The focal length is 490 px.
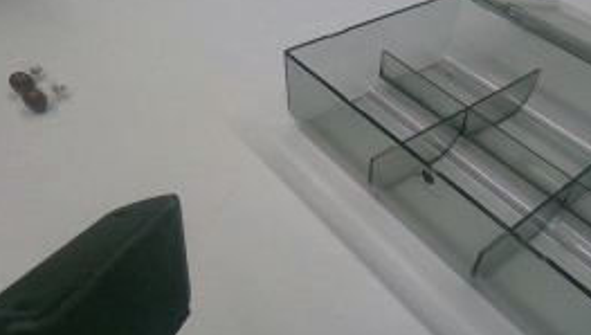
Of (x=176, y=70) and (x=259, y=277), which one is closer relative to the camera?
(x=259, y=277)

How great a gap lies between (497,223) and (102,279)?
122mm

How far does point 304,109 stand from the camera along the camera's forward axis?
0.743 feet

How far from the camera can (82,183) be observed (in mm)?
222

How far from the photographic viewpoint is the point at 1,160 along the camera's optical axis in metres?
0.23

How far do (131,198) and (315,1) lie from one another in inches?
7.80

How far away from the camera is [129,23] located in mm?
318

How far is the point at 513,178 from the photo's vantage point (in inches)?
8.54

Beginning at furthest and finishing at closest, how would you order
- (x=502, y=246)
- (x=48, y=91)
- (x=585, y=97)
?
(x=48, y=91)
(x=585, y=97)
(x=502, y=246)

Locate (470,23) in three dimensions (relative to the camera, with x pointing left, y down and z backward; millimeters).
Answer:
(-100, -82, -269)

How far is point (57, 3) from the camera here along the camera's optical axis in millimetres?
335

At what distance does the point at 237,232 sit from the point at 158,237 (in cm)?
12.0

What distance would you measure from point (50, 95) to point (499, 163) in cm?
22.8

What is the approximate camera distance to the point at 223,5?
0.34 metres

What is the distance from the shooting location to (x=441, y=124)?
0.23m

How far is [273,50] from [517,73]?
0.14 metres

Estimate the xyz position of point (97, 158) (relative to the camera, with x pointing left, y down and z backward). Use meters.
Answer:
(0.088, -0.004, -0.233)

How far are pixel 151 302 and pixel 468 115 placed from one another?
19.3 centimetres

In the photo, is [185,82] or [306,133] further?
[185,82]

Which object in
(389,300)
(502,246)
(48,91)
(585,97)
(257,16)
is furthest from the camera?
(257,16)

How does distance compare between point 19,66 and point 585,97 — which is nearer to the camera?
point 585,97

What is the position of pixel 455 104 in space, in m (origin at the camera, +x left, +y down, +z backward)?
(-0.077, -0.030, -0.229)

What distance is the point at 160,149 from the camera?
23.6 cm
